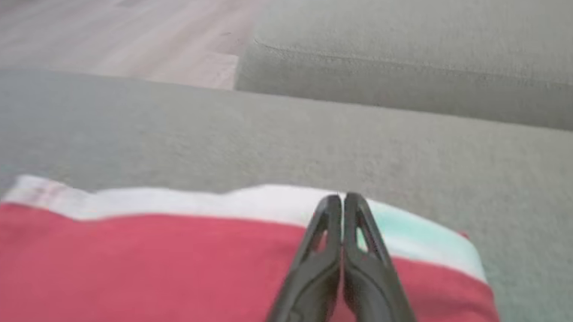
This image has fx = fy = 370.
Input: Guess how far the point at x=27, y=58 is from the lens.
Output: Maybe 1.286 m.
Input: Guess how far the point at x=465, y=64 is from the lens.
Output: Maybe 0.376 m.
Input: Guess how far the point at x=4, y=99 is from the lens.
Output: Maybe 0.293 m.
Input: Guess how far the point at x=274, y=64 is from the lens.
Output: Maybe 0.447 m.
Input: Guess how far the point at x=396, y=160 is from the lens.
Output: Maybe 0.203 m.
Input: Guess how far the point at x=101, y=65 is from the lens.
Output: Maybe 1.206 m.
